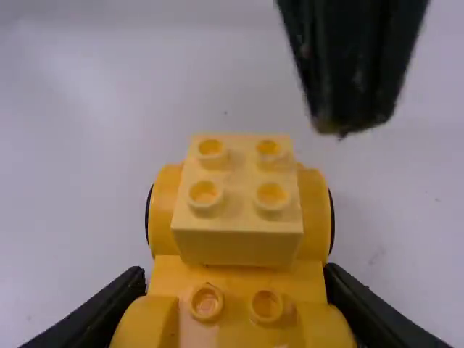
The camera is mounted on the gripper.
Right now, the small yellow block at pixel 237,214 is 1.4 inches from the gripper tips.
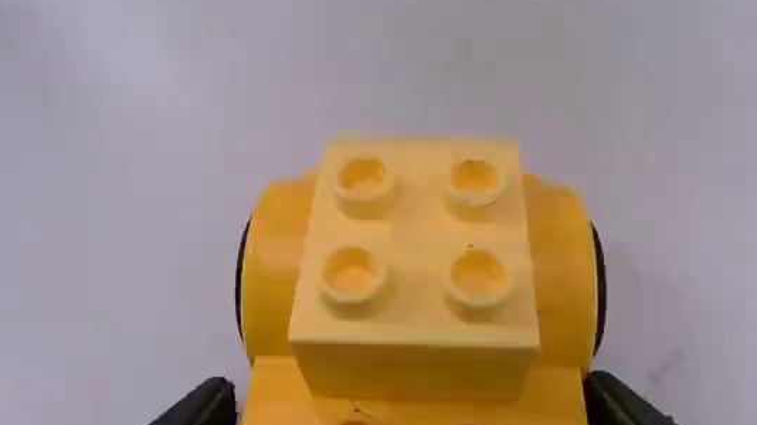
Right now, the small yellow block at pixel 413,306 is 1.2 inches from the gripper tips.
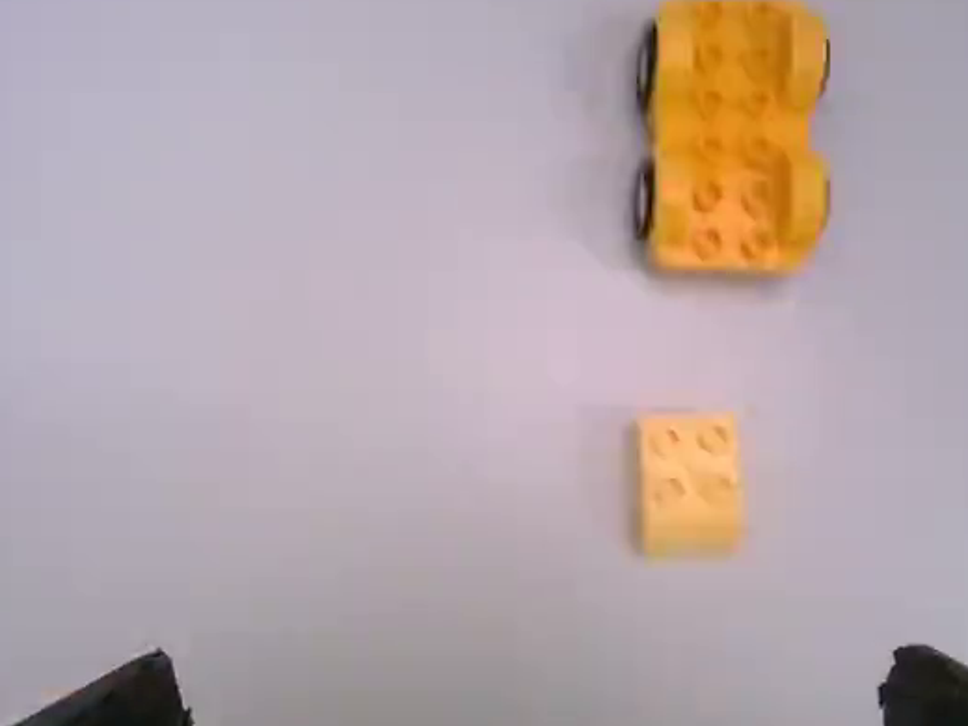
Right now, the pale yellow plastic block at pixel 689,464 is 6.2 inches from the gripper tips.
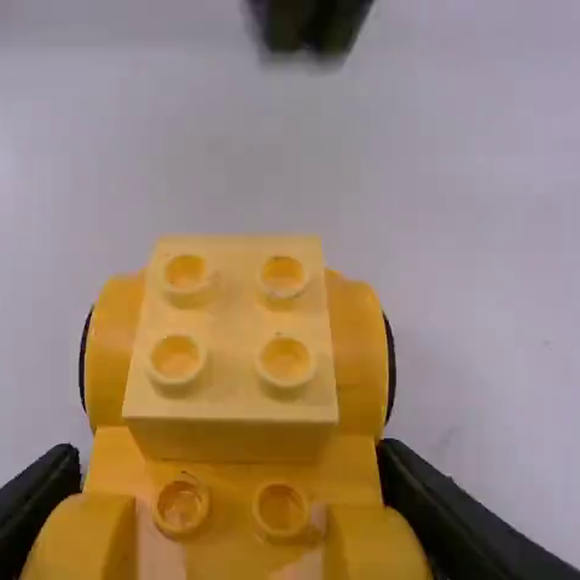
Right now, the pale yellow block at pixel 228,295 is 1.4 inches from the gripper tips.
